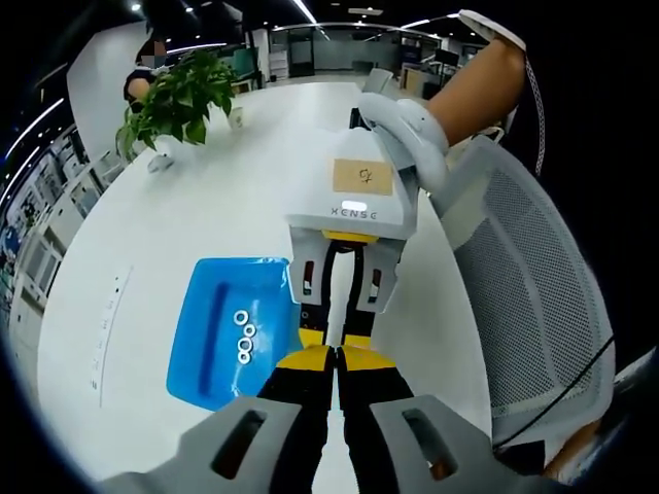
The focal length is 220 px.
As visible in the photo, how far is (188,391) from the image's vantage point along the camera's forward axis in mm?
153

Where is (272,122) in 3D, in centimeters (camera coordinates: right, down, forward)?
(-21.9, -44.5, 66.1)

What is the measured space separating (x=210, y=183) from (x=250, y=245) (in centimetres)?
24.3

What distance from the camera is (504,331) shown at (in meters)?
0.22

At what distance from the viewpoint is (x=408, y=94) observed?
3748 millimetres

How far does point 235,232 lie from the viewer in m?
0.33

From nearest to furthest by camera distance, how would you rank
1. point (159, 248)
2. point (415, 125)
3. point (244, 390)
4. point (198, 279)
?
point (415, 125) → point (244, 390) → point (198, 279) → point (159, 248)

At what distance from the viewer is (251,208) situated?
0.36m

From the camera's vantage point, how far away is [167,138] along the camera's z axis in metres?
0.44

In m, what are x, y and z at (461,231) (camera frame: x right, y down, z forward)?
(0.229, -0.031, 0.342)

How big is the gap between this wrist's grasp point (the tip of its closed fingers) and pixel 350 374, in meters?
0.04

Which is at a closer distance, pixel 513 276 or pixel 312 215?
pixel 312 215

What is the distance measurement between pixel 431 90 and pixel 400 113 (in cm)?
533.4

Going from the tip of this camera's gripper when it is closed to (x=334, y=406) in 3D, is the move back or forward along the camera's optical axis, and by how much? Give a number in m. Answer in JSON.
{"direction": "forward", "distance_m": 0.063}

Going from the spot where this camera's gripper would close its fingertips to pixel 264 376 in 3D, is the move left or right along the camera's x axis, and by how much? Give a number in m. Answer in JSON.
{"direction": "left", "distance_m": 0.078}

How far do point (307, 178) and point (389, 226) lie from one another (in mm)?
41

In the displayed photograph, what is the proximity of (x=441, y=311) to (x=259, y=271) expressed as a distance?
22.6cm

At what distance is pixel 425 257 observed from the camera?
294 mm

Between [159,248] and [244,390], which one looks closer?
[244,390]

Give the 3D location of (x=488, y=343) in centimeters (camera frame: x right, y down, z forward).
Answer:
(22.9, 14.1, 23.9)

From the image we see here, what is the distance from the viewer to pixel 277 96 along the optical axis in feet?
3.30

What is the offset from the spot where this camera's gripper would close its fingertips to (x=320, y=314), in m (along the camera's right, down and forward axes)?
(-0.014, -0.007, 0.049)

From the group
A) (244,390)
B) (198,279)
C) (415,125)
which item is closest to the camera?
(415,125)

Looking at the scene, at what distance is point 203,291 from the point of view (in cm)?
22.8

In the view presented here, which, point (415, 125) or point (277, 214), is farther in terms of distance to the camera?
point (277, 214)

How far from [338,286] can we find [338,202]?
0.636 ft

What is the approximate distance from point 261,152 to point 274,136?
11.1 cm
